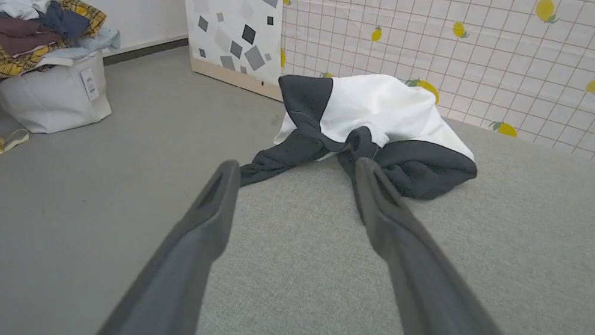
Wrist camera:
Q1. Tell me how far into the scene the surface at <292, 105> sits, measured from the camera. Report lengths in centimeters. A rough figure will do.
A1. 32 centimeters.

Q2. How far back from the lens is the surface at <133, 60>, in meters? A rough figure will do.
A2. 1.61 meters.

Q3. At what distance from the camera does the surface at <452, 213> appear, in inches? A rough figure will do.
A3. 12 inches.

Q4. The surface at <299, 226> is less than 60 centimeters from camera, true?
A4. Yes.

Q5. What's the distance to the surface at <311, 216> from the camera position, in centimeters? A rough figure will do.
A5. 30 centimeters.

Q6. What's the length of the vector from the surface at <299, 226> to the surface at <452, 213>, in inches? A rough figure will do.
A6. 6 inches.

